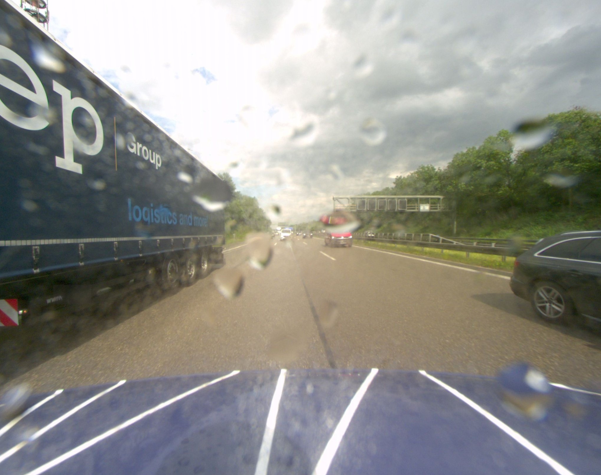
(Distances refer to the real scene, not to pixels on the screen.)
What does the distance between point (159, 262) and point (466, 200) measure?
5686 cm

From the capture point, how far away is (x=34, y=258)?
279 cm

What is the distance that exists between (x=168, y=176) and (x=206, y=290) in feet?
11.2

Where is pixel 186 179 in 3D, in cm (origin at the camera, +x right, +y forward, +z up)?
(-331, 751, 166)

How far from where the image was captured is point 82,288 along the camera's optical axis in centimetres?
401

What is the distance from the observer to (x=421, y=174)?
7078cm

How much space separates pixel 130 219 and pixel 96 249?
1.05 metres

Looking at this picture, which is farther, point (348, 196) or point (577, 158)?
point (348, 196)

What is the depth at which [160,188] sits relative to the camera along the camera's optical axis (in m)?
5.72

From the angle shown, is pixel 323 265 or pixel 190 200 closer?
pixel 190 200

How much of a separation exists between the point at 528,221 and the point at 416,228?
30.9 meters

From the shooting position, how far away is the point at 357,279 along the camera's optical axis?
913 cm

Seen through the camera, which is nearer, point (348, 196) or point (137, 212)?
point (137, 212)

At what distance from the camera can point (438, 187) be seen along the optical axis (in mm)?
80458

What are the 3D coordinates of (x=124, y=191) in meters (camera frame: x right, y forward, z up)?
(-3.11, 4.53, 0.79)

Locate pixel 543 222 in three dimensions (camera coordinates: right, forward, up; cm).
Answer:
(3306, 3907, 213)

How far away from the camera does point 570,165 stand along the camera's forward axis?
118 feet

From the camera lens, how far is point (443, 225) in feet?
200

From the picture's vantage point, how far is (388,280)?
9.08 m

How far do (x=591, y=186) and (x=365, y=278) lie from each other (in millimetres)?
46013

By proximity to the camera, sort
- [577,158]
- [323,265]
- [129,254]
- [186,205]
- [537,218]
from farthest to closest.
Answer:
[537,218] > [577,158] > [323,265] > [186,205] > [129,254]

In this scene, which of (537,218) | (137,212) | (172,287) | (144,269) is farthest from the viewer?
(537,218)

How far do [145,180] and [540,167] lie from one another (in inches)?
2179
